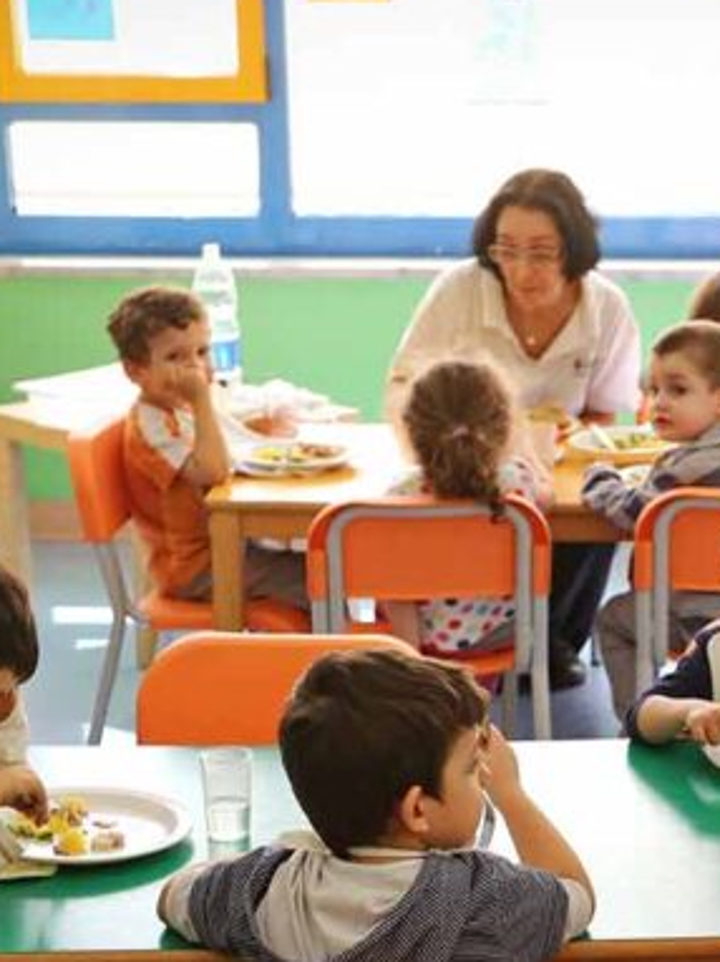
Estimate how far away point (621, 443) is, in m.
5.08
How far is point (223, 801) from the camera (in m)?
2.92
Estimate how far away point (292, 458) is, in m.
4.97
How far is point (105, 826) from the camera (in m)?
2.99
